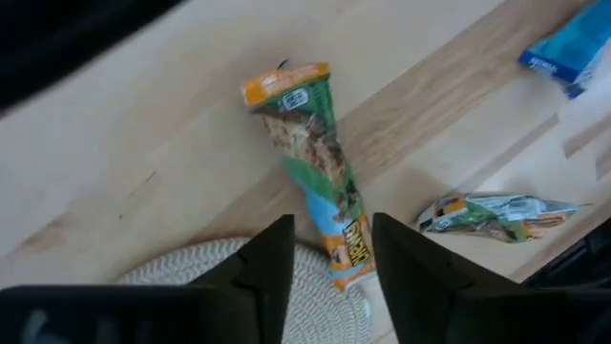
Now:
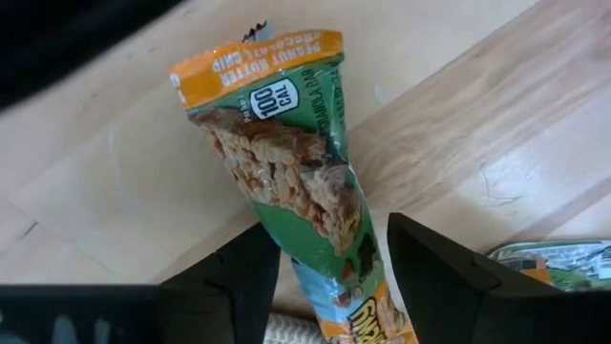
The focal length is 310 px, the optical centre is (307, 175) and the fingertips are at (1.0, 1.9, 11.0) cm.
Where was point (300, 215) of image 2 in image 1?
[311, 164]
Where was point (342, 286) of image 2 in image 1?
[338, 208]
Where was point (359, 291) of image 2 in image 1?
[349, 214]
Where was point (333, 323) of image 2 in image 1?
[334, 237]
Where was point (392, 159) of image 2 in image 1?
[369, 135]
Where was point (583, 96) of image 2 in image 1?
[481, 97]
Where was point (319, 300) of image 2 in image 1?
[323, 221]
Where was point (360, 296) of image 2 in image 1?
[349, 217]
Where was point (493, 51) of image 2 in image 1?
[422, 70]
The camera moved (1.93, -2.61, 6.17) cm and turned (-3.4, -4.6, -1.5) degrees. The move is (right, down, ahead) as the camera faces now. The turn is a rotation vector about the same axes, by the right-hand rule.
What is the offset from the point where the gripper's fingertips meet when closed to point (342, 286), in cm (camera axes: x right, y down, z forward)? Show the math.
Same point in image 1: (338, 208)
Lens distortion: small
With the camera's turn undone = (338, 208) rotated by (3.4, 4.6, 1.5) degrees = (363, 191)
Shift in y = 191 - 286 = -95 px
Pixels from centre = 191 - 175 = 16 px
Depth = (focal length · move down - pixels from centre · move ahead) / shift = (310 · (-2.61) - 16 · 6.17) / (-95) = (-809.1 - 98.72) / (-95) = -907.82 / (-95) = 9.6 cm
Right of the camera = (x - centre x) · depth / focal length = (342 - 307) · 9.6 / 310 = 1.1 cm
Down from the camera = (y - centre y) · depth / focal length = (286 - 175) · 9.6 / 310 = 3.4 cm
From the fingertips = (right, down, depth) - fingertips = (1.1, 3.4, 9.6) - (1.0, 1.9, 11.0) = (0.1, 1.5, -1.4) cm
If I closed now, would that point be between the fingertips? yes
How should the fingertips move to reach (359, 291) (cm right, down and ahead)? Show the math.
Same point in image 1: (349, 214)
Lens distortion: small
With the camera's turn undone = (349, 214) rotated by (3.4, 4.6, 1.5) degrees = (374, 197)
Shift in y = 197 - 291 = -94 px
Pixels from centre = 197 - 175 = 22 px
Depth = (focal length · move down - pixels from centre · move ahead) / shift = (310 · (-2.61) - 22 · 6.17) / (-94) = (-809.1 - 135.74) / (-94) = -944.84 / (-94) = 10.1 cm
Right of the camera = (x - centre x) · depth / focal length = (359 - 307) · 10.1 / 310 = 1.7 cm
Down from the camera = (y - centre y) · depth / focal length = (291 - 175) · 10.1 / 310 = 3.8 cm
From the fingertips = (right, down, depth) - fingertips = (1.7, 3.8, 10.1) - (1.0, 1.9, 11.0) = (0.7, 1.9, -0.9) cm
If I closed now, would that point be between the fingertips? maybe
